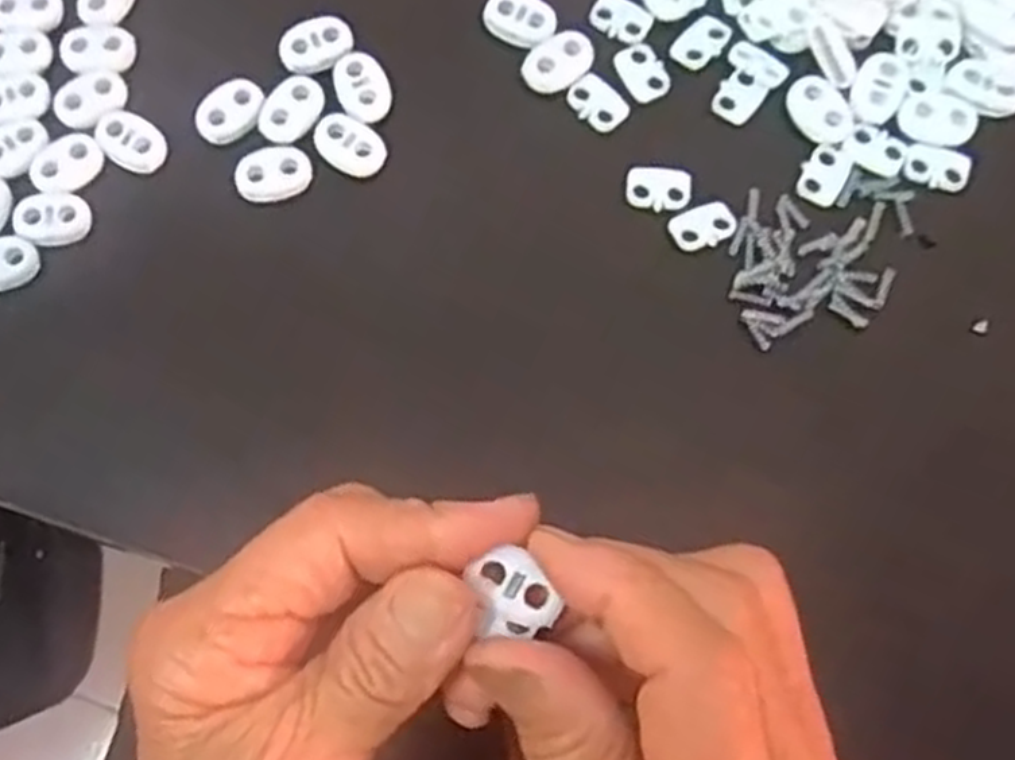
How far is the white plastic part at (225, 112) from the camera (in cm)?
31.5
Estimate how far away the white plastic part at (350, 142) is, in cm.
31.4
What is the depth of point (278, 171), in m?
0.31
